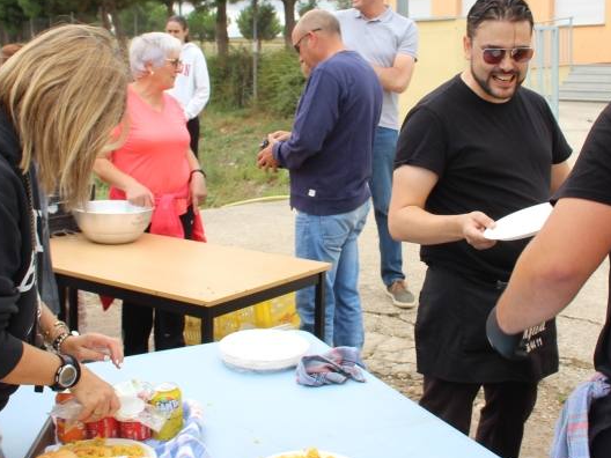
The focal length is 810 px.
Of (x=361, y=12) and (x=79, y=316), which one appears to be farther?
(x=361, y=12)

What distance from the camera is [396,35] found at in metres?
5.61

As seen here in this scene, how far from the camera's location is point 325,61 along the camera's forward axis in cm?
406

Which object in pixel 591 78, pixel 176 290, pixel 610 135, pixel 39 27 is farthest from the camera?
pixel 39 27

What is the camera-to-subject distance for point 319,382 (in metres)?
2.21

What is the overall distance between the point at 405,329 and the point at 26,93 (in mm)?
3822

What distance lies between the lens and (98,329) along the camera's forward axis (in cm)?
550

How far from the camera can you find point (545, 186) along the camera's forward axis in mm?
2665

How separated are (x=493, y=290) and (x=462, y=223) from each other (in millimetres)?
303

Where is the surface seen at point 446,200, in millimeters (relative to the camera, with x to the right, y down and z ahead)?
(447, -91, 2566)

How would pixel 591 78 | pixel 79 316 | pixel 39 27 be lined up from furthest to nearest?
pixel 39 27 → pixel 591 78 → pixel 79 316

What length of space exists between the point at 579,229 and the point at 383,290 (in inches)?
175

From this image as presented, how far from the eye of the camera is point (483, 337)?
249 cm

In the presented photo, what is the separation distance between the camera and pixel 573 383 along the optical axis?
14.2 ft

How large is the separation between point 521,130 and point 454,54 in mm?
8815

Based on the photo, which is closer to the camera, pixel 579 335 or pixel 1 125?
pixel 1 125

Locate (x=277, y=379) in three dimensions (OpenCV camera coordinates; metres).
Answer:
(-0.08, 0.41, 2.28)

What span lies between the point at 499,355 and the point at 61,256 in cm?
222

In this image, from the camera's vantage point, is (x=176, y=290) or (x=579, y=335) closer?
(x=176, y=290)

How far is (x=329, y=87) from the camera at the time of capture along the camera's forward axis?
402 cm

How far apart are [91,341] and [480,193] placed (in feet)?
4.04

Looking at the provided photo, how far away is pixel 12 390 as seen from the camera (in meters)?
1.81

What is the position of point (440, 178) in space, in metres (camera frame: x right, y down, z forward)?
(0.43, -0.16, 2.55)
